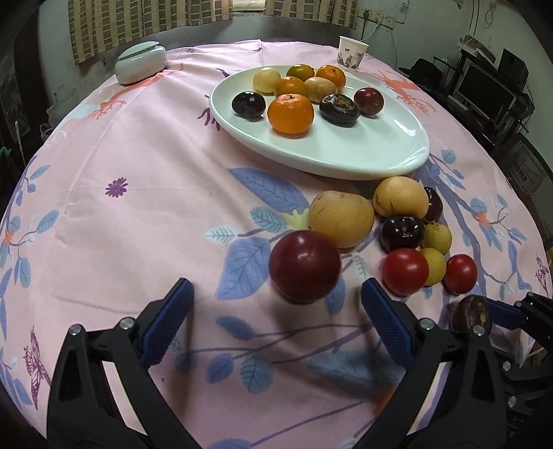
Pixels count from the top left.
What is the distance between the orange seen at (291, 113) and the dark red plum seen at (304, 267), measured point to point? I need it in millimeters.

Around 143 mm.

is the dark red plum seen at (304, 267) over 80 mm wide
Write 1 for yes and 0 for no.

0

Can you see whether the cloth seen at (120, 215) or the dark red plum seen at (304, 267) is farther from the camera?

It's the cloth.

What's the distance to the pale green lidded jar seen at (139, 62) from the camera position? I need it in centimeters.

Looks like 30.2 cm.

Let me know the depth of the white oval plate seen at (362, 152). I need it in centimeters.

Roughly 19.7 cm.

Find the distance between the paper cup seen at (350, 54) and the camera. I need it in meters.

The camera is 0.356 m from the paper cup seen at (350, 54).

